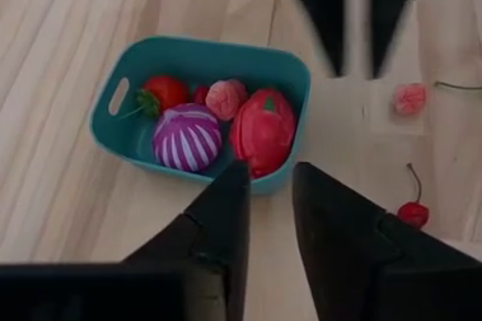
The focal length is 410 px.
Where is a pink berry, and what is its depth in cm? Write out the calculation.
Position in the image: (227, 98)
Endpoints: (212, 112), (235, 88)
Apparent size = √((235 - 212)² + (112 - 88)²) = 33 px
Real size ≈ 2.7 cm
Depth = focal length × real size / apparent size = 410 × 2.7 / 33 = 33.5 cm
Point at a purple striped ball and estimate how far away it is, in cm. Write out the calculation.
Position in the image: (188, 138)
Endpoints: (153, 138), (221, 138)
Apparent size = 221 - 153 = 68 px
Real size ≈ 5.2 cm
Depth = focal length × real size / apparent size = 410 × 5.2 / 68 = 31.4 cm
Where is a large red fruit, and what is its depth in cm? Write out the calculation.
Position in the image: (263, 129)
Endpoints: (235, 153), (292, 111)
Apparent size = √((292 - 235)² + (153 - 111)²) = 71 px
Real size ≈ 5.2 cm
Depth = focal length × real size / apparent size = 410 × 5.2 / 71 = 30.0 cm
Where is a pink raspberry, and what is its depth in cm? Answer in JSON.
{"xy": [408, 98], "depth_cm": 32.7}
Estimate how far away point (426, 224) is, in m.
0.29
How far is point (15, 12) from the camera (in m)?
0.48
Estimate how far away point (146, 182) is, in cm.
33.9
